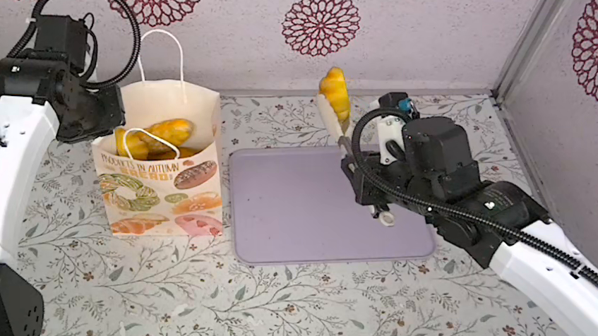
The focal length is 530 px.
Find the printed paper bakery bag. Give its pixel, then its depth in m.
(143, 195), 0.871 m
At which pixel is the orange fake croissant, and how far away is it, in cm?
(176, 129), 92.3 cm
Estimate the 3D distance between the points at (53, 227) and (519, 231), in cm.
80.9
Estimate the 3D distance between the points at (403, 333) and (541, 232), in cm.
44.1
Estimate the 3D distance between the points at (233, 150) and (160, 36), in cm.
36.4
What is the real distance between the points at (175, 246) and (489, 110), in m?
0.793
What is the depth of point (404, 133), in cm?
59.0
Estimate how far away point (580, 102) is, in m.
1.021
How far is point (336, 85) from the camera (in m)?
0.823
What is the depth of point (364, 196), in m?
0.685
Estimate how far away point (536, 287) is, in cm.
49.6
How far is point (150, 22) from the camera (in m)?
1.138
